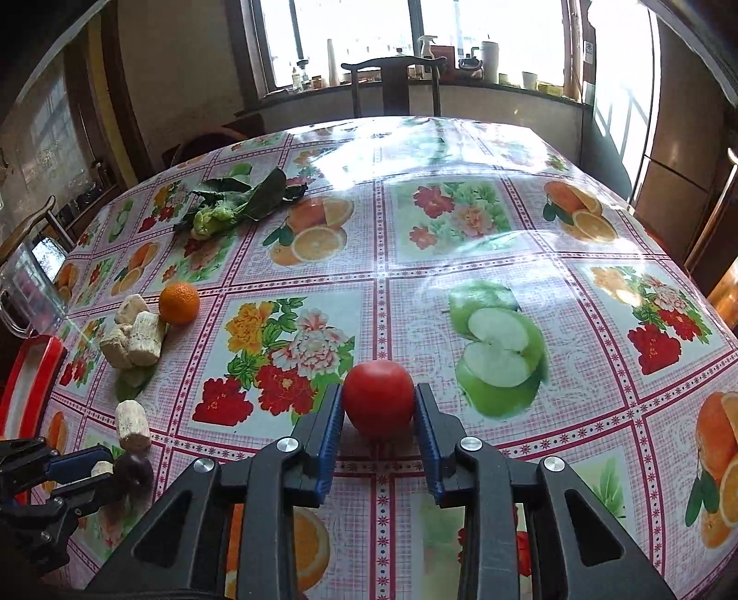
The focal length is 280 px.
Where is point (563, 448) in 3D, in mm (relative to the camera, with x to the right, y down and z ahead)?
(82, 57, 94)

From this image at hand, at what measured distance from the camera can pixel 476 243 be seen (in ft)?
0.644

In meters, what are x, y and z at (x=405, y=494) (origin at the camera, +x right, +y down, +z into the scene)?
(0.012, 0.073, 0.102)

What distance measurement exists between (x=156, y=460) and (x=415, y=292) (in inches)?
7.61

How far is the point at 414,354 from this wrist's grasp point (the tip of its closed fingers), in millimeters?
31

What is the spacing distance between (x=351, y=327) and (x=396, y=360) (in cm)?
3.4

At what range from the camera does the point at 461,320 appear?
15.3 cm

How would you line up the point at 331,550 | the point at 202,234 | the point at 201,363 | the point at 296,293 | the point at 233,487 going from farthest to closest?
the point at 202,234 > the point at 296,293 > the point at 201,363 > the point at 331,550 > the point at 233,487

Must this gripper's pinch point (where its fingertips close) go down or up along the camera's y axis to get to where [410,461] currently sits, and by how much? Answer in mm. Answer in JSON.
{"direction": "down", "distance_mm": 26}

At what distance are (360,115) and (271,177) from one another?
1146mm

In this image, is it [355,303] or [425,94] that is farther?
[425,94]

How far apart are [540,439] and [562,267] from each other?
11.9 centimetres

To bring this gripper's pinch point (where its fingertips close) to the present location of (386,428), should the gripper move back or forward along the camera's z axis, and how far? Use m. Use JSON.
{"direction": "back", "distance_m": 0.020}

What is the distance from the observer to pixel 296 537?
3.61 inches

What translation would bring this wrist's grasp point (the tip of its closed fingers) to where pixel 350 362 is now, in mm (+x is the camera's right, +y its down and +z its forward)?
(-14, -13, 20)

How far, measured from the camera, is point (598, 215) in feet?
0.639

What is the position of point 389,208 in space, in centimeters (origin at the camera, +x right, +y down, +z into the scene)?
(1.2, -9.4, 23.0)

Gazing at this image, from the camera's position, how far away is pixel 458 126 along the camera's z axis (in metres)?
0.320

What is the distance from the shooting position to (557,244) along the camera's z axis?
17.9cm

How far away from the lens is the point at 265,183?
0.250 m

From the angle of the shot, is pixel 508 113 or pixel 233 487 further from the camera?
pixel 508 113

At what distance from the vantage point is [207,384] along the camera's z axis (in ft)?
0.484

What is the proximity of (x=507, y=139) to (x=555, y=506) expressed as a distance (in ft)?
1.315

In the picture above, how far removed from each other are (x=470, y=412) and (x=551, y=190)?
23.4 centimetres

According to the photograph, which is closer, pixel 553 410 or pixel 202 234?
pixel 553 410

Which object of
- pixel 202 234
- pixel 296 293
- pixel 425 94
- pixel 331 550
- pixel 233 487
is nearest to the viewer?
pixel 233 487

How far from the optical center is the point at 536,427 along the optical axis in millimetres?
105
